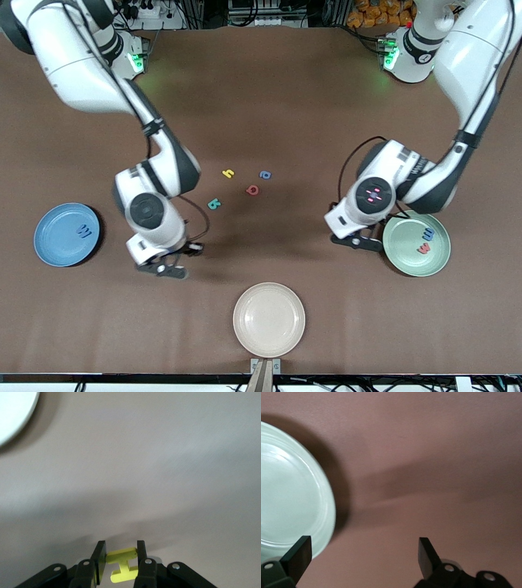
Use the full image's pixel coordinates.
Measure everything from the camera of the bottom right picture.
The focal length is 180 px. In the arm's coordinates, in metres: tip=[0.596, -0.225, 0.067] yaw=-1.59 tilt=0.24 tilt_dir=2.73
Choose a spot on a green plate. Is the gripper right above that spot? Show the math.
Green plate: pixel (314, 485)
Going straight down, the gripper lands at: (373, 508)
Gap right in the picture ≈ -0.071 m
Gap up in the picture ≈ 0.033 m
Picture right, in the arm's axes = (cos(yaw), sin(yaw)) = (cos(-1.59), sin(-1.59)) = (-0.019, -1.000)
Picture up, in the arm's axes = (-sin(yaw), cos(yaw)) = (1.000, -0.019)
Move = gap right × picture right + gap up × picture up = -0.071 × (-0.019, -1.000) + 0.033 × (1.000, -0.019) = (0.034, 0.070) m
New position = tip + move = (0.596, -0.225) + (0.034, 0.070) = (0.630, -0.155) m
Distance to move = √(0.034² + 0.070²) = 0.078 m
Lined up (within 0.02 m)? 0.078 ≥ 0.02, so no
